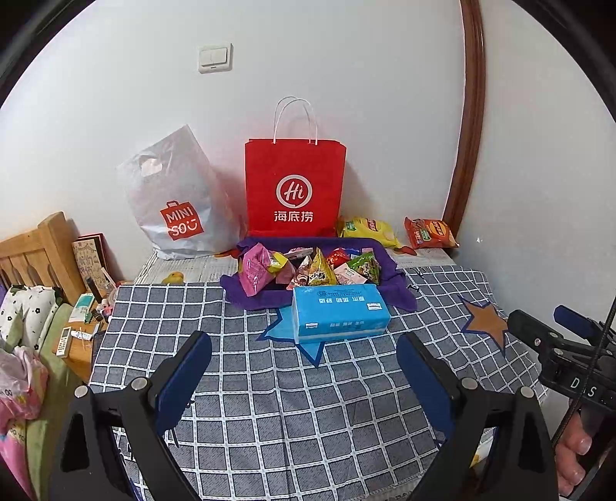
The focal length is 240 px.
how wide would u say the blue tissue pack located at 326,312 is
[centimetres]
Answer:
Looks like 9.5 cm.
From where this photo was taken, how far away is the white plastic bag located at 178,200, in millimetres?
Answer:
455 mm, roughly.
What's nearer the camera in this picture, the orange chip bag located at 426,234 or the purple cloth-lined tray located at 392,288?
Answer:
The purple cloth-lined tray sits closer.
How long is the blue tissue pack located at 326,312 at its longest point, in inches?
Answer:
It's 6.3 in long.
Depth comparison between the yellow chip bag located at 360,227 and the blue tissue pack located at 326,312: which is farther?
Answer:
It would be the yellow chip bag.
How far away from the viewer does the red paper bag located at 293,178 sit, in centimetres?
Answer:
Roughly 51.9 cm from the viewpoint.
